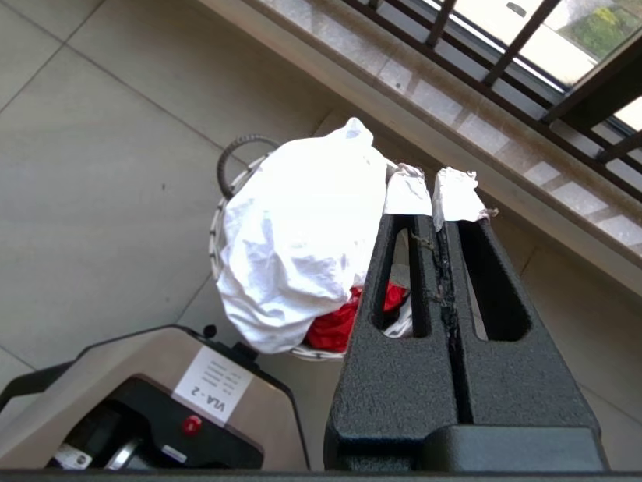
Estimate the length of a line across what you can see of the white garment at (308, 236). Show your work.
True size ≈ 22.4 cm
Endpoints: (254, 175), (352, 286)
Size in pixels = √((352 - 254)² + (286 - 175)²) = 148 px
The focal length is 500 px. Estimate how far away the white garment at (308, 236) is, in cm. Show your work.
Depth = focal length × true size / size in pixels = 500 × 22.4 / 148 = 75.7 cm
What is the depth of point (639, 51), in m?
0.593
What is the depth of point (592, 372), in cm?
101.1
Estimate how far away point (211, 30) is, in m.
1.020
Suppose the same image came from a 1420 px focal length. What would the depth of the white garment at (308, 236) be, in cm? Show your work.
Depth = focal length × true size / size in pixels = 1420 × 22.4 / 148 = 214.9 cm
